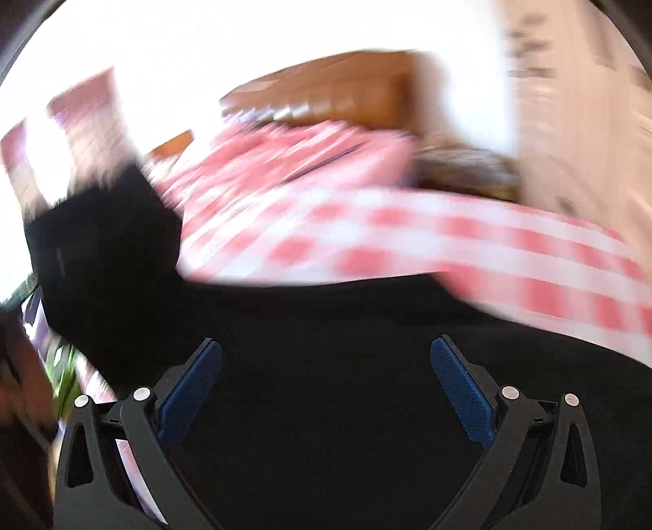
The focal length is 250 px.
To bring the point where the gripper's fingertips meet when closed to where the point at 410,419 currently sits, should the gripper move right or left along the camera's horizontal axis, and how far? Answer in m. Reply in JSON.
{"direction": "right", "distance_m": 0.053}

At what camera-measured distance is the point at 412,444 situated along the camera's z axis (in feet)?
0.396

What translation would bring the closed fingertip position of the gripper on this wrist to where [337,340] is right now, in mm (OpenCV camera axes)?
(8, 25, 78)

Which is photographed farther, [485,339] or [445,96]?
[445,96]

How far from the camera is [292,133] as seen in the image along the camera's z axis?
1323mm

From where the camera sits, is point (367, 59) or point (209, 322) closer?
point (209, 322)

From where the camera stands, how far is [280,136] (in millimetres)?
1308

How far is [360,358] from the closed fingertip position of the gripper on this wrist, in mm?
72

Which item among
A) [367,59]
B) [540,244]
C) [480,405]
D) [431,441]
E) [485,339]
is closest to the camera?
[480,405]

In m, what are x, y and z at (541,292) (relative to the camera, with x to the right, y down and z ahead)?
(0.233, 0.026, 0.196)

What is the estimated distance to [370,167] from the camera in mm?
877

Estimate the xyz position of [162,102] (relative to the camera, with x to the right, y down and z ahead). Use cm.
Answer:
(-217.0, -218.6, 222.8)

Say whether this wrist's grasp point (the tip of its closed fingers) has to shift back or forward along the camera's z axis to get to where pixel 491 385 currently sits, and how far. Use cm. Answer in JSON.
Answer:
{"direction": "back", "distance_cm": 6.3}

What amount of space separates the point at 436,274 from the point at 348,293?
0.104 meters

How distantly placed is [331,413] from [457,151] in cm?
153.1

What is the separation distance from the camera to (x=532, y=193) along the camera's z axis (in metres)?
0.849

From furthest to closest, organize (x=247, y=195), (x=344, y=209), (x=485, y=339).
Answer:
1. (x=247, y=195)
2. (x=344, y=209)
3. (x=485, y=339)

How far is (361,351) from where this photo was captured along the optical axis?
19.1 centimetres

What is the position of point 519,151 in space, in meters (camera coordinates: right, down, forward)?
(1.114, -0.679, 1.009)

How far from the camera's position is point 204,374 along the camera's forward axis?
88 millimetres

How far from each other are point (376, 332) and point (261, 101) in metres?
2.082

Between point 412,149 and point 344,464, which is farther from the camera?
point 412,149

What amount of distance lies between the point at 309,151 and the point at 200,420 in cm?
108.0

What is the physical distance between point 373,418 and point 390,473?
4.2 cm

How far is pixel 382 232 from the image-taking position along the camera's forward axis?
13.10 inches

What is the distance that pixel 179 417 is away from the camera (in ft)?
0.205
